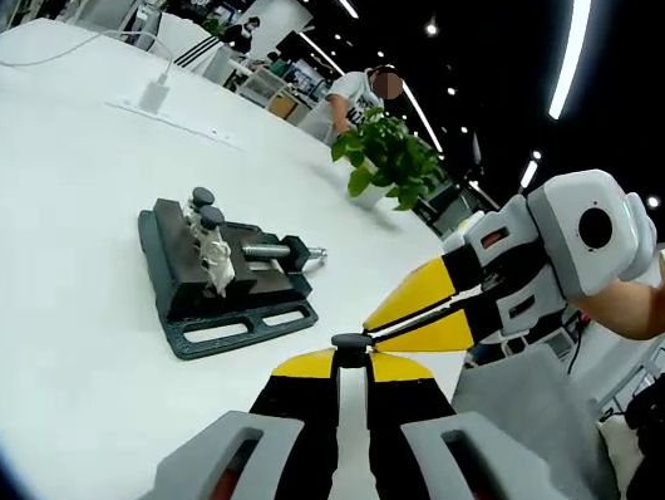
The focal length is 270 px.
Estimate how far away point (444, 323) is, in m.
0.117
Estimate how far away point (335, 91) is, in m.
1.480
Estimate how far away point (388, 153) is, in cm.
75.0
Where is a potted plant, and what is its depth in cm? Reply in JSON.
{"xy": [394, 165], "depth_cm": 75.1}
